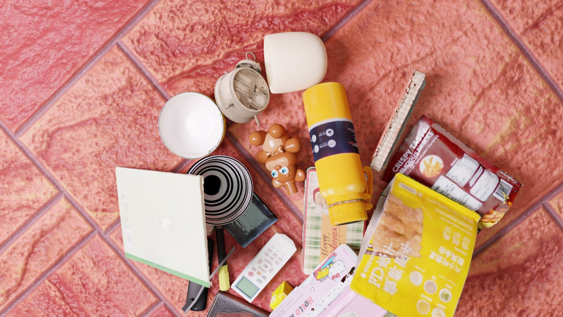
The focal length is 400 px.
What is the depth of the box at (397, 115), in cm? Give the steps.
Edges: (421, 72), (375, 170)
True size across the line of sight ≈ 19.0 cm
Apparent size = √((421 - 375)² + (170 - 72)²) = 108 px
Distance from the camera = focal length × true size / apparent size = 400 × 19.0 / 108 = 70.4 cm
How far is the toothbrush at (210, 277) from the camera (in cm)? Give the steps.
Edges: (233, 246), (184, 313)
True size across the line of sight ≈ 15.7 cm
Apparent size = √((233 - 184)² + (313 - 246)²) = 83 px
Distance from the camera = focal length × true size / apparent size = 400 × 15.7 / 83 = 75.7 cm
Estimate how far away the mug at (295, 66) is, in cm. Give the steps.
Edges: (264, 61), (327, 61)
True size across the line of sight ≈ 10.9 cm
Apparent size = 327 - 264 = 63 px
Distance from the camera = focal length × true size / apparent size = 400 × 10.9 / 63 = 69.2 cm
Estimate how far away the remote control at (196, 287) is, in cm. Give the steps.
Edges: (211, 239), (193, 310)
True size across the line of sight ≈ 14.3 cm
Apparent size = √((211 - 193)² + (310 - 239)²) = 73 px
Distance from the camera = focal length × true size / apparent size = 400 × 14.3 / 73 = 78.4 cm
